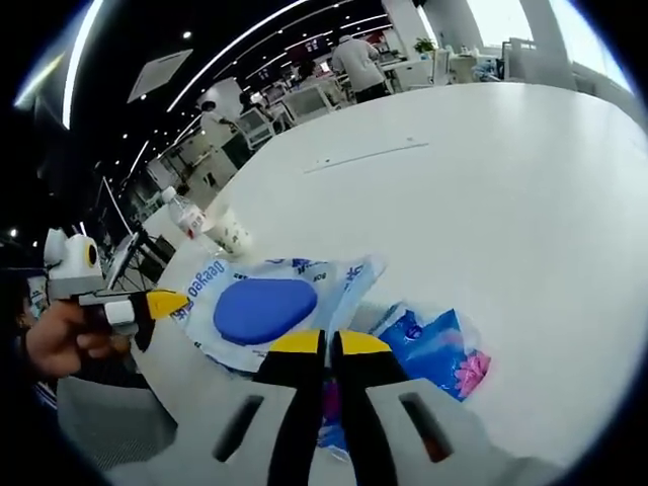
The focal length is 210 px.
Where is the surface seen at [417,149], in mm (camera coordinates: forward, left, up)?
(353, -170, 170)

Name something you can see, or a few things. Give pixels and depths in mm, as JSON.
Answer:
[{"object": "blue bag", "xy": [435, 348], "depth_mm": 119}]

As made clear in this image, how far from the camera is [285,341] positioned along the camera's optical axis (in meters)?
0.09

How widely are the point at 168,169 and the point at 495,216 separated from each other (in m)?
6.04

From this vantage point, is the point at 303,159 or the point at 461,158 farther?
the point at 303,159

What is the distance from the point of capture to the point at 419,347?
0.12m

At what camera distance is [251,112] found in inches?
93.67

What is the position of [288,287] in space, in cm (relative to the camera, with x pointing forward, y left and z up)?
(16.6, 3.1, -3.8)

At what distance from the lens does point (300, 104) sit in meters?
2.00

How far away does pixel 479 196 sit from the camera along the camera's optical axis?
21.8 cm

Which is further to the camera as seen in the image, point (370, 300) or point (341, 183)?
point (341, 183)

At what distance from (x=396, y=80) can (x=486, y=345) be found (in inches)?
115.25

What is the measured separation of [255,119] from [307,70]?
1.02 m

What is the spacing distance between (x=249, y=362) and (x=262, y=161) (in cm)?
77.4

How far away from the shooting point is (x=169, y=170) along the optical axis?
4.15 metres

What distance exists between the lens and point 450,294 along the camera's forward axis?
166 millimetres

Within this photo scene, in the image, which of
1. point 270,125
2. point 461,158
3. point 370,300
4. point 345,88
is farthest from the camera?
point 270,125

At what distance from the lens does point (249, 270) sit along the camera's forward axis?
19.7 cm
